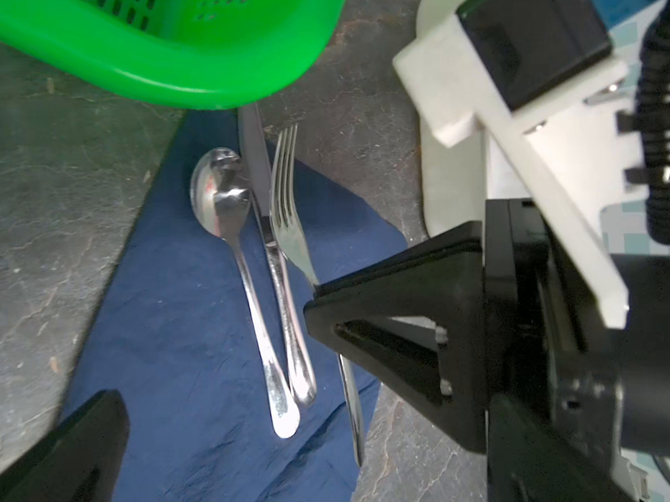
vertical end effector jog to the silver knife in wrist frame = Up: 2 cm
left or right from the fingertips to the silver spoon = Left
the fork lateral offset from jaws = Left: 1 cm
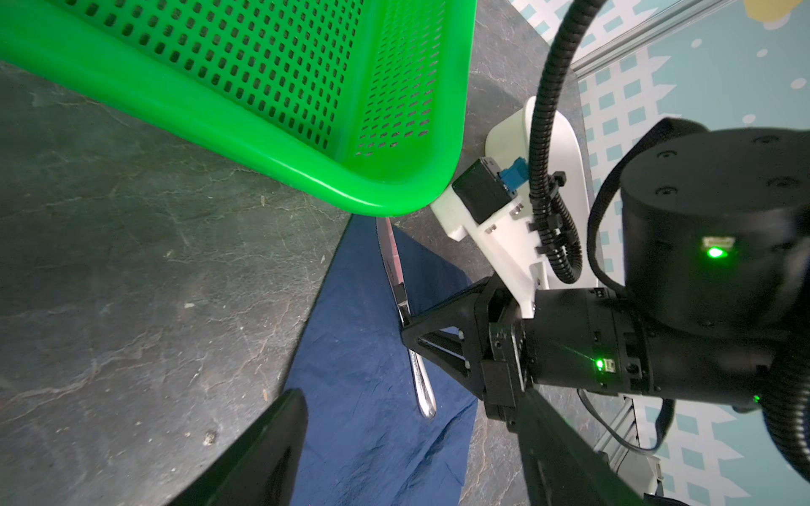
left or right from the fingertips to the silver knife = Right
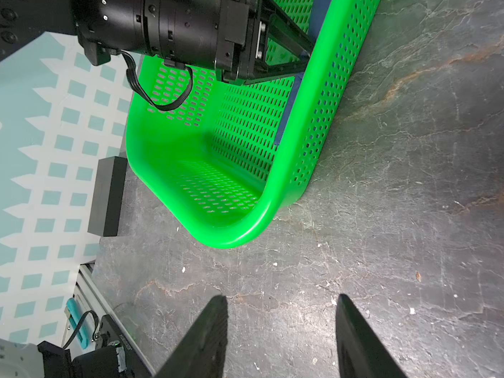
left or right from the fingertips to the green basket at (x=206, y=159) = Left
